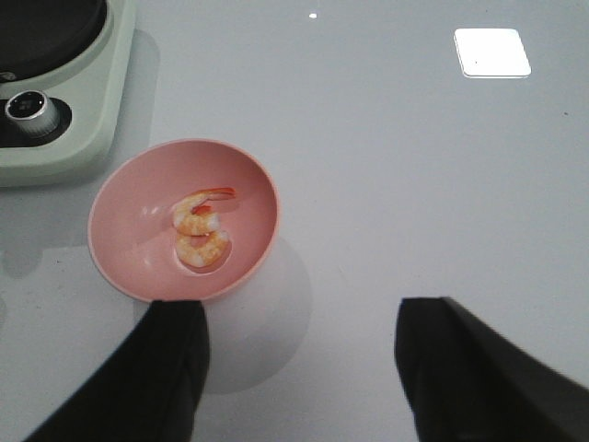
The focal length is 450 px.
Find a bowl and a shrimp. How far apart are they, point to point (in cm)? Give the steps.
Bowl: at (132, 230), depth ≈ 34.9 cm
Shrimp: at (195, 218), depth ≈ 35.8 cm
Gap in the image plane ≈ 4.7 cm
Depth gap = 35.8 - 34.9 = 0.9 cm
Straight-line distance = √(gap in the image plane² + depth gap²) = √(4.7² + 0.9²) = 4.8 cm
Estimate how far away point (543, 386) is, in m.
0.079
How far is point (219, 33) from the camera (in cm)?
50.5
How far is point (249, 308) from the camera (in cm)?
34.8
